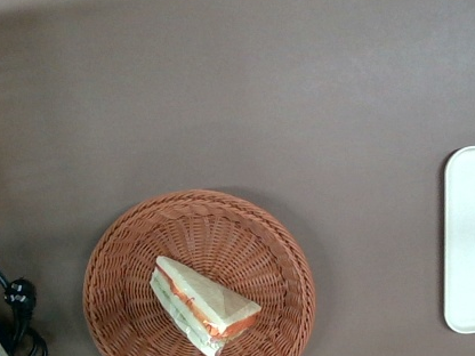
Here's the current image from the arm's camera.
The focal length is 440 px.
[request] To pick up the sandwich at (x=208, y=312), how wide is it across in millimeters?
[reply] ~69mm.
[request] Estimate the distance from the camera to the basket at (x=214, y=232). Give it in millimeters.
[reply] ~577mm.
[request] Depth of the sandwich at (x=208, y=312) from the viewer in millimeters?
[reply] ~504mm.
